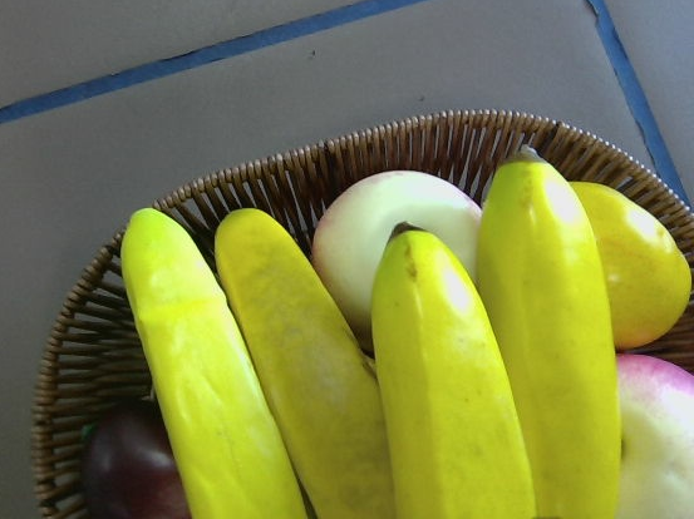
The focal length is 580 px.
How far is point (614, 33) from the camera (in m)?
0.32
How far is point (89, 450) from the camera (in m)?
0.24
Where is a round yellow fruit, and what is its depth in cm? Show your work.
Pixel: (648, 271)
Opposite edges: (621, 193), (660, 335)
Span in pixels = sqrt((660 - 621)**2 + (335 - 193)**2) = 147 px
Physical span ~ 5.9 cm
Depth = focal length * physical span / span in pixels = 580 * 5.9 / 147 = 23.3 cm
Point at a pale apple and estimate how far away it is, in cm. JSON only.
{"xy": [355, 227], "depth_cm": 22.9}
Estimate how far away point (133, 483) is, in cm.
23.1
